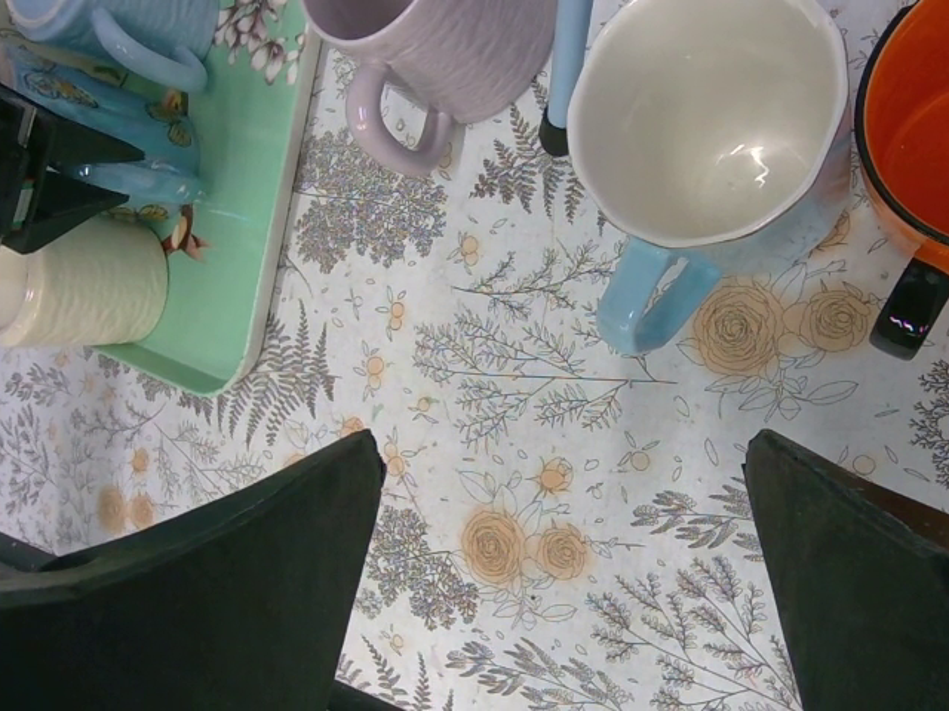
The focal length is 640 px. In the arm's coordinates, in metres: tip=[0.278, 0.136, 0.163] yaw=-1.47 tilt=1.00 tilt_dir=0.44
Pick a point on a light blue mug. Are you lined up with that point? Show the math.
Light blue mug: at (141, 33)
Going straight down, the gripper lands at: (725, 414)
Error right in the image: about -0.354 m
Error up in the image: about 0.241 m
Image right, in the arm's axes = (cos(yaw), sin(yaw)) = (cos(-1.47), sin(-1.47)) = (0.101, -0.995)
Image up, in the arm's axes = (-sin(yaw), cos(yaw)) = (0.995, 0.101)
Move = error right * image right + error up * image up = -0.354 * (0.101, -0.995) + 0.241 * (0.995, 0.101) = (0.204, 0.377) m
New position = tip + move = (0.278, 0.136) + (0.204, 0.377) = (0.482, 0.513) m
Length of the move = sqrt(0.204^2 + 0.377^2) = 0.429 m
Lined up (within 0.02 m)? 0.429 >= 0.02, so no
